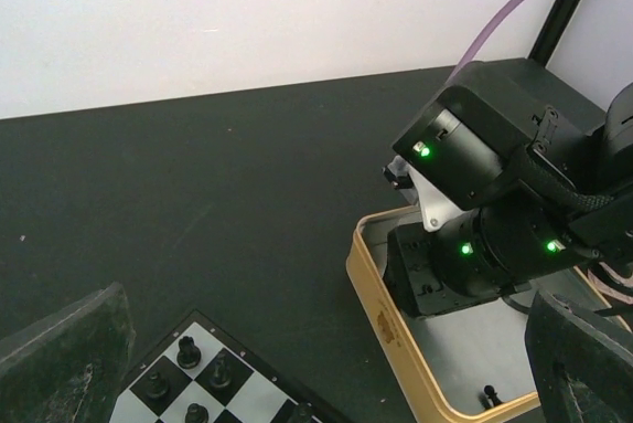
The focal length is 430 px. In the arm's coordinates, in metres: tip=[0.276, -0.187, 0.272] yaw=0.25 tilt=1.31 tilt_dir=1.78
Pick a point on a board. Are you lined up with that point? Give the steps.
Board: at (258, 401)
Where the gripper would land, going straight down: below the image
Error right in the image: about -0.019 m
Error up in the image: about 0.074 m
Image right, in the arm's axes = (cos(yaw), sin(yaw)) = (cos(0.25), sin(0.25)) = (0.969, 0.247)
Image up, in the arm's axes = (-sin(yaw), cos(yaw)) = (-0.247, 0.969)
Move = error right * image right + error up * image up = -0.019 * (0.969, 0.247) + 0.074 * (-0.247, 0.969) = (-0.037, 0.067) m
New position = tip + move = (0.276, -0.187) + (-0.037, 0.067) = (0.239, -0.120) m
Distance to move = sqrt((-0.037)^2 + 0.067^2) = 0.077 m
Lined up (within 0.02 m)? 0.077 >= 0.02, so no
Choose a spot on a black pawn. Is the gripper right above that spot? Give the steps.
Black pawn: at (190, 355)
Where the gripper would land, going straight down: below the image
Error right in the image: about -0.074 m
Error up in the image: about 0.099 m
Image right, in the arm's axes = (cos(yaw), sin(yaw)) = (cos(0.25), sin(0.25)) = (0.969, 0.247)
Image up, in the arm's axes = (-sin(yaw), cos(yaw)) = (-0.247, 0.969)
Move = error right * image right + error up * image up = -0.074 * (0.969, 0.247) + 0.099 * (-0.247, 0.969) = (-0.096, 0.078) m
New position = tip + move = (0.276, -0.187) + (-0.096, 0.078) = (0.180, -0.109) m
Distance to move = sqrt((-0.096)^2 + 0.078^2) = 0.124 m
Lined up (within 0.02 m)? 0.124 >= 0.02, so no
